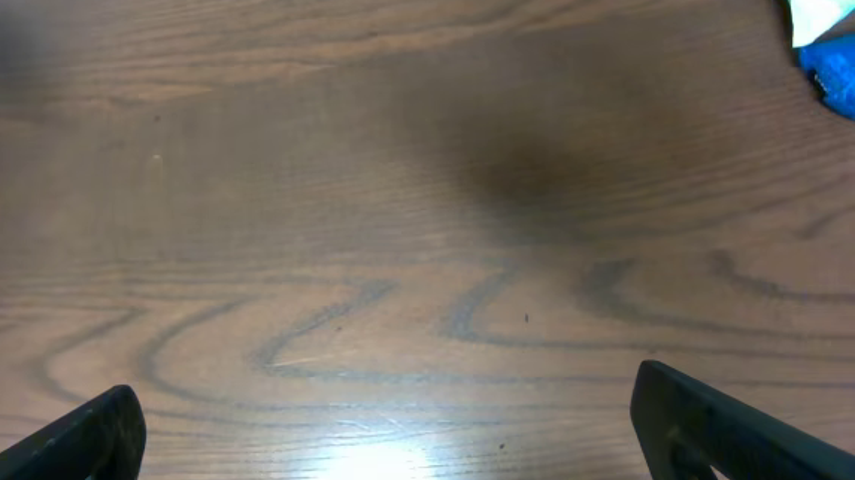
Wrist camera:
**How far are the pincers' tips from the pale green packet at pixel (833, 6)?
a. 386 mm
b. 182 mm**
a

